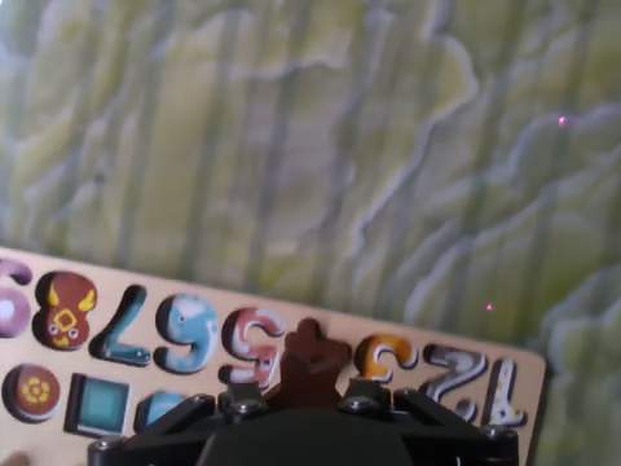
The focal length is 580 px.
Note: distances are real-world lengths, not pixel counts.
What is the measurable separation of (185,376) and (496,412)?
18.2cm

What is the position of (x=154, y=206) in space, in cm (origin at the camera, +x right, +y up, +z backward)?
(-9.3, 1.6, -35.0)

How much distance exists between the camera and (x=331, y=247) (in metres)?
0.344

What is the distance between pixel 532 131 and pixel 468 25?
0.231 feet

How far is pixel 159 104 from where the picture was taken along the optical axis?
346 millimetres

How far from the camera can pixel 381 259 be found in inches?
13.48

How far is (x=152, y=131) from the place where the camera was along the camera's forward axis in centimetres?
34.7

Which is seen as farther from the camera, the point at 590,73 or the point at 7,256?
the point at 7,256

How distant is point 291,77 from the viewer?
0.340 m

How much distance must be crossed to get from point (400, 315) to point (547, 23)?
0.185 meters

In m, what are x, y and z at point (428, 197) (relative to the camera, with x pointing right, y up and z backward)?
(0.069, 0.021, -0.339)

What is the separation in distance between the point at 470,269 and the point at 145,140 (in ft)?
0.675

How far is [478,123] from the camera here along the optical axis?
335mm

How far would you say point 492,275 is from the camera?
1.111ft

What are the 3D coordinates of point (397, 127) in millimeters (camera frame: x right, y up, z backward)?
(51, 61, -338)

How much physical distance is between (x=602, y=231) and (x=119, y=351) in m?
0.289

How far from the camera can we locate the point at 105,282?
1.140 ft

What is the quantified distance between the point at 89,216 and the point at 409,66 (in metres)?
0.209

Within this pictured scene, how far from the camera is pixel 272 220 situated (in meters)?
0.346
